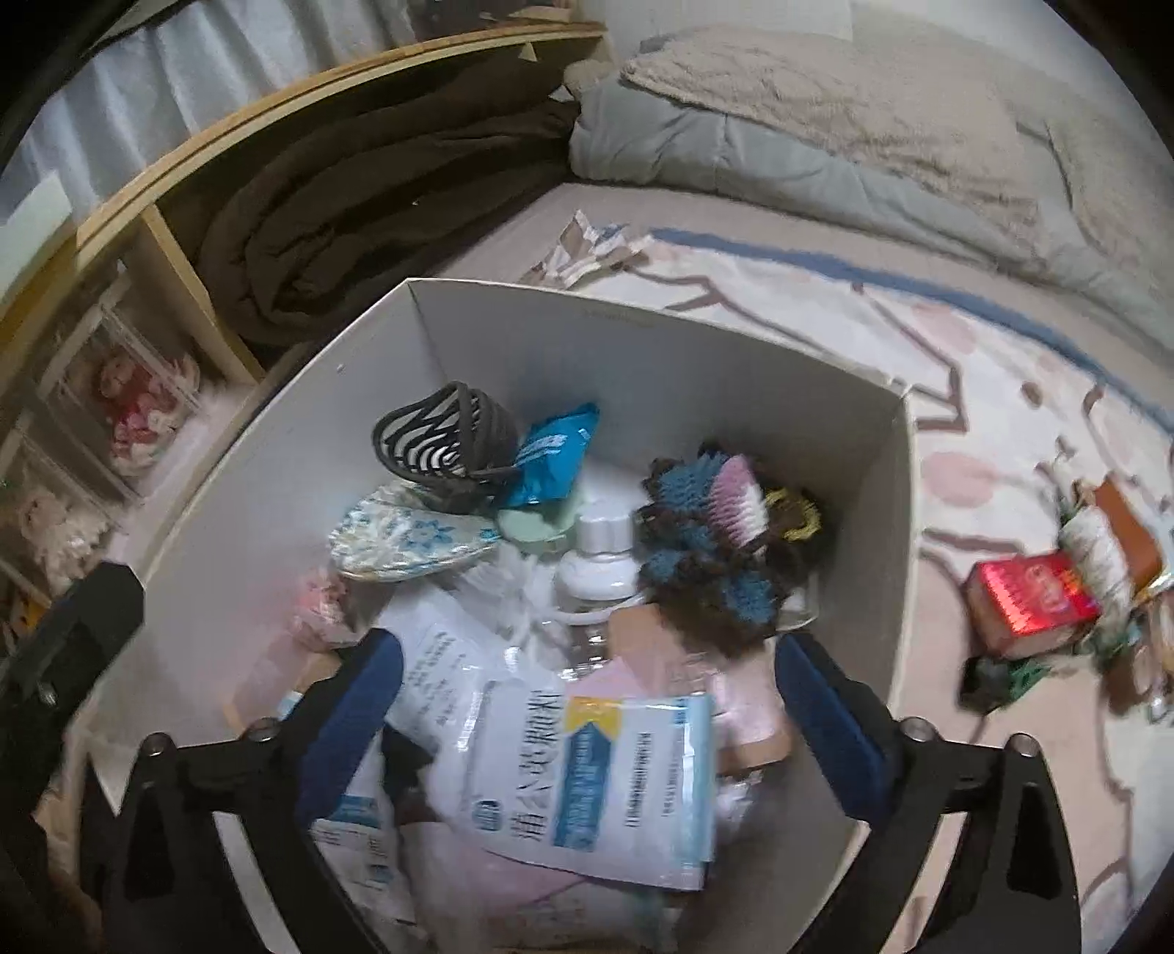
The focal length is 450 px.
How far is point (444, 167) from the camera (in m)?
0.383
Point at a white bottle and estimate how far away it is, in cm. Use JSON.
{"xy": [596, 574], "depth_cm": 20.0}
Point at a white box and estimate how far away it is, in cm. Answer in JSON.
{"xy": [670, 382], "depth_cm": 20.4}
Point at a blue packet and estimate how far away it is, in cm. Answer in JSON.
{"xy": [552, 455], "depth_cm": 22.8}
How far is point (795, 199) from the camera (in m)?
0.470
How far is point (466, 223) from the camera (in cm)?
44.5
